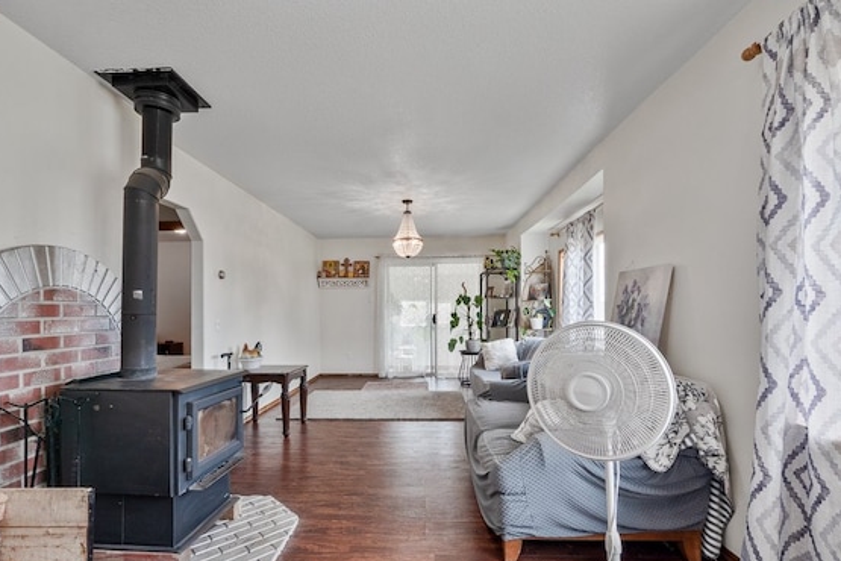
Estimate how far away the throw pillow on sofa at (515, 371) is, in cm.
390.4
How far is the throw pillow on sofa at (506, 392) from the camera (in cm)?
332.6
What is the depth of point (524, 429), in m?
2.068
